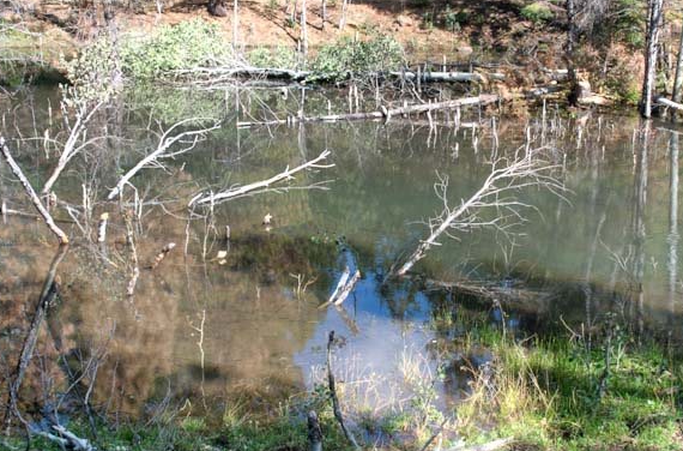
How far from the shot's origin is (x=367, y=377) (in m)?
8.49

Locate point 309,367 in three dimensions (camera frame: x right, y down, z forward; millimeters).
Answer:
(-338, 1530, 8843)

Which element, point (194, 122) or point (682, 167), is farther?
point (194, 122)

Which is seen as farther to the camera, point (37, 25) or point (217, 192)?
point (37, 25)

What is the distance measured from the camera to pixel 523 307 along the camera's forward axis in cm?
1019

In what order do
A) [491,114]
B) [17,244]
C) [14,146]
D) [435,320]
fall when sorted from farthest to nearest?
[491,114] > [14,146] > [17,244] > [435,320]

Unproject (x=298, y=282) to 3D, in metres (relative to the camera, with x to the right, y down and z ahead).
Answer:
(-0.57, 0.77, 11.02)

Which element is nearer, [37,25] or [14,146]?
[14,146]

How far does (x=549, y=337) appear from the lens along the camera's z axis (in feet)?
30.2

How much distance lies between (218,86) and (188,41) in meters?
2.65

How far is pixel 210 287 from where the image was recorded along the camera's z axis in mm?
11028

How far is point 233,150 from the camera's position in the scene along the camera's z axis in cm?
1875

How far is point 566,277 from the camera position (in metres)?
11.1

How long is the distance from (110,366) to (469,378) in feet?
12.6

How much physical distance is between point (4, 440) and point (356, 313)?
16.5 feet

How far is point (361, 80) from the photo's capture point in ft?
77.1

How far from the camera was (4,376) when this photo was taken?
869 centimetres

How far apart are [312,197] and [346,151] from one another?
3796mm

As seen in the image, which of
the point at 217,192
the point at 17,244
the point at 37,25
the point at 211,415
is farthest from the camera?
the point at 37,25

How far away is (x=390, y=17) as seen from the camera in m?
36.5

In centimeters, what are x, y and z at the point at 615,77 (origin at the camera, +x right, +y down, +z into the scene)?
(811, -438, 2347)

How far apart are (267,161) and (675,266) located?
369 inches

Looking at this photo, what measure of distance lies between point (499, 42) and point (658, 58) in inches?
384
